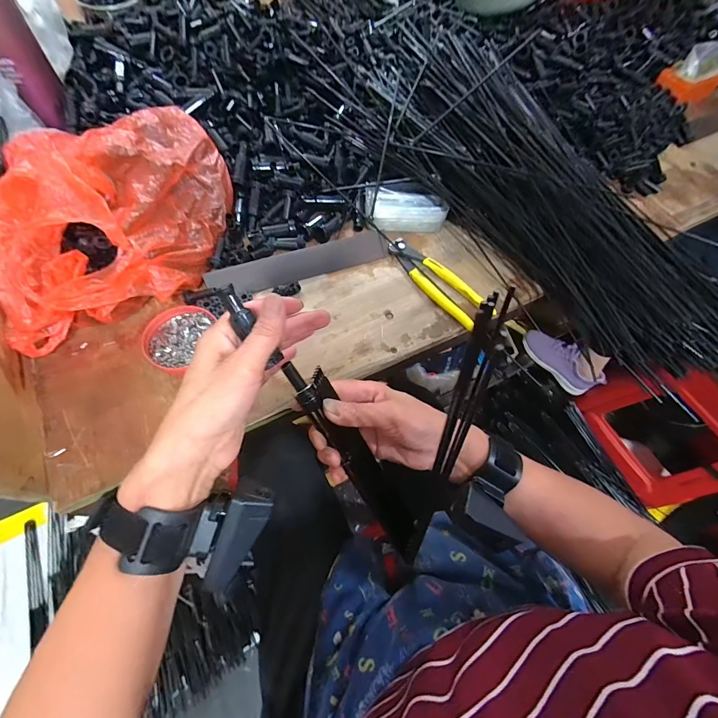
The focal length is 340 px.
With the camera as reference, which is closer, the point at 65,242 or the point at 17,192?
the point at 17,192

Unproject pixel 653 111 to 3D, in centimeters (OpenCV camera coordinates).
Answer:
(58.9, -49.6, 68.4)

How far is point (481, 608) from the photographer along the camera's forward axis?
0.354 meters

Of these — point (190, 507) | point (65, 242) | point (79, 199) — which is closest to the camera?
point (190, 507)

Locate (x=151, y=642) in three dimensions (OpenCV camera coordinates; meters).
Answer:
(-0.123, 0.169, 0.203)

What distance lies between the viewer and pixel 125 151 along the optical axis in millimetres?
376

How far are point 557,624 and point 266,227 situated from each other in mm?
503

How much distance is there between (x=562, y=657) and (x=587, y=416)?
987mm

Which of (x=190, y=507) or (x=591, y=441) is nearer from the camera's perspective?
(x=190, y=507)

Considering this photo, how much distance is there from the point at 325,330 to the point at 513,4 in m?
0.883

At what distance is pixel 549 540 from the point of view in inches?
12.33

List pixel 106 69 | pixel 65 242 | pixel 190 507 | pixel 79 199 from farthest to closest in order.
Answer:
pixel 106 69
pixel 65 242
pixel 79 199
pixel 190 507

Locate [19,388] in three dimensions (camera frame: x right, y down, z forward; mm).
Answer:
(-334, 29, 336)

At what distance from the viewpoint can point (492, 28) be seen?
0.696 metres

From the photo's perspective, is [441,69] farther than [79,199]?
Yes

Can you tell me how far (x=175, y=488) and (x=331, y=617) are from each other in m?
0.287

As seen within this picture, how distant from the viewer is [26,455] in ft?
1.018

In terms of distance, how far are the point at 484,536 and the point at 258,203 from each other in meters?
0.484

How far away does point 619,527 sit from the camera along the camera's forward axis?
303 mm

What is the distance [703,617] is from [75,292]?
55.3 centimetres

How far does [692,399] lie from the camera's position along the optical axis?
0.776 metres

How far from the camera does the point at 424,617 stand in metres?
0.349

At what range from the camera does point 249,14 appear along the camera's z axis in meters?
0.558
